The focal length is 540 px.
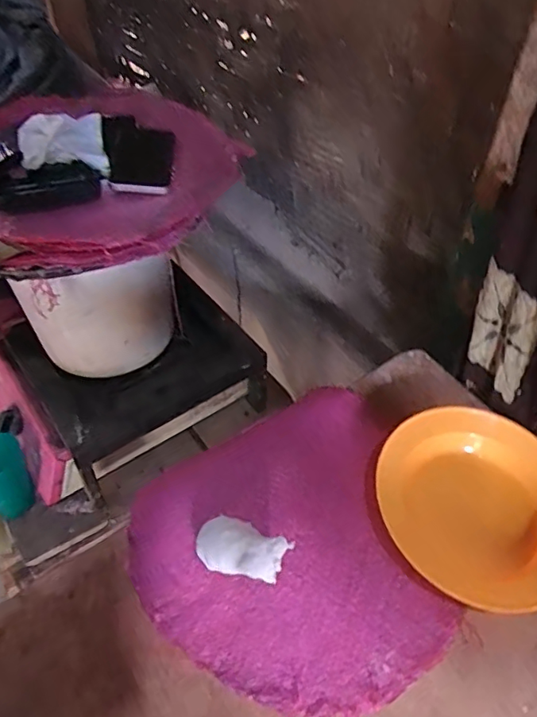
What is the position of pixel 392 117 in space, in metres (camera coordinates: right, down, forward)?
(0.196, -0.383, 0.832)

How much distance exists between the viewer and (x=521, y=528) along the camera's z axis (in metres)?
0.568

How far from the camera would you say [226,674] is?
0.491m

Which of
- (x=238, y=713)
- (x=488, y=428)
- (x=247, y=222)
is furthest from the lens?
(x=247, y=222)

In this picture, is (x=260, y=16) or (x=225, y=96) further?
(x=225, y=96)

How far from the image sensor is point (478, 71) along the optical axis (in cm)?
66.7

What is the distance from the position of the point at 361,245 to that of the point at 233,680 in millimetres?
734

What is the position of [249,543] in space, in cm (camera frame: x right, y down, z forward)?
(-1.7, 17.6, 52.8)

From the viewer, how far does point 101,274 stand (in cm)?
63.7

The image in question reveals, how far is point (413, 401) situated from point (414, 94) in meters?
0.444

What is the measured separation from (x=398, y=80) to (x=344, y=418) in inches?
19.70

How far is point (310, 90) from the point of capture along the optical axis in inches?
38.05

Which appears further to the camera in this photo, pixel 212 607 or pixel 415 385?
pixel 415 385

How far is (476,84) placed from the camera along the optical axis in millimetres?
677

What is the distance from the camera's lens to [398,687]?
0.487 meters

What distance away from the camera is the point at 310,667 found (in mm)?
494

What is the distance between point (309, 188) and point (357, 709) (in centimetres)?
85.8

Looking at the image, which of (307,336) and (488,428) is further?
(307,336)

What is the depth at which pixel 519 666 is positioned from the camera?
49.5 cm

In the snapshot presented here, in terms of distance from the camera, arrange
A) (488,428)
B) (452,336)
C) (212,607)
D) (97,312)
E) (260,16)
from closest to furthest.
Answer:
(212,607), (488,428), (97,312), (452,336), (260,16)

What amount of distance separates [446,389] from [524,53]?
40.0 cm

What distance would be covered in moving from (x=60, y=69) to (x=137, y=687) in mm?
773

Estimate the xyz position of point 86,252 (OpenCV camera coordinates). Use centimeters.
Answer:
(-17.7, -10.4, 53.5)
